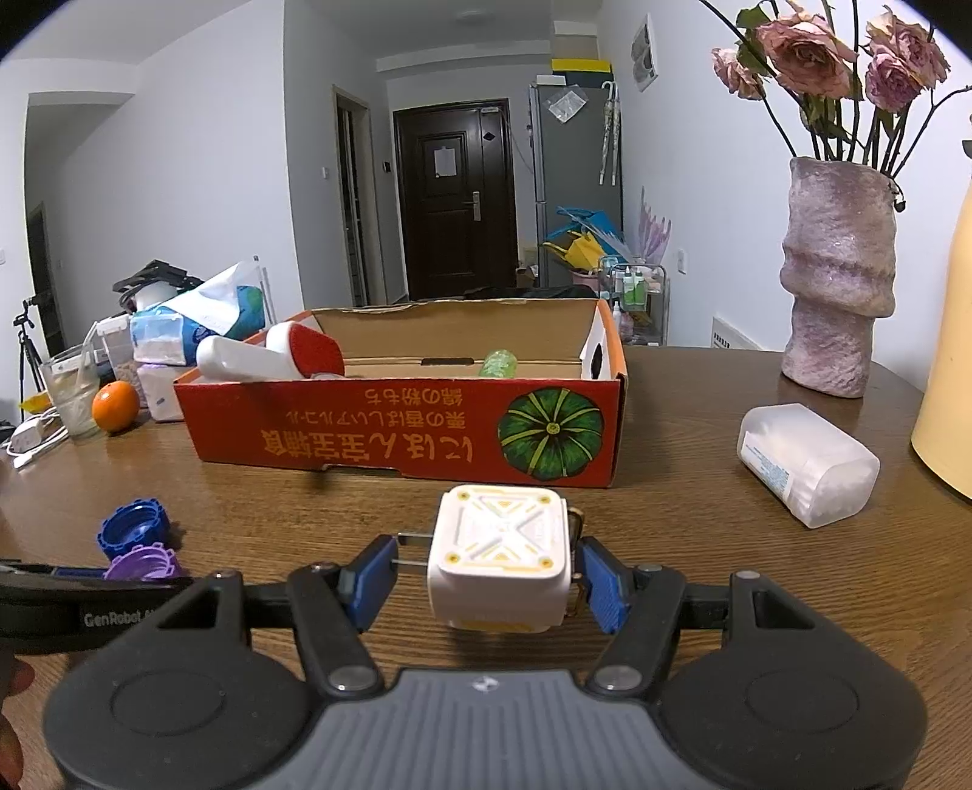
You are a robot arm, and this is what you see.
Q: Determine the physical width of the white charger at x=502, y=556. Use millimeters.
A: approx. 39 millimeters
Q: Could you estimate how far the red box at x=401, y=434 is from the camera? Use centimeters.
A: approx. 27.3 centimeters
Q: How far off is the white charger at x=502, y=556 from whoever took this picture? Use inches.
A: approx. 4.8 inches
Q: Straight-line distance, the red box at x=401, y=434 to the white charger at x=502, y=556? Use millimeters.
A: approx. 165 millimeters
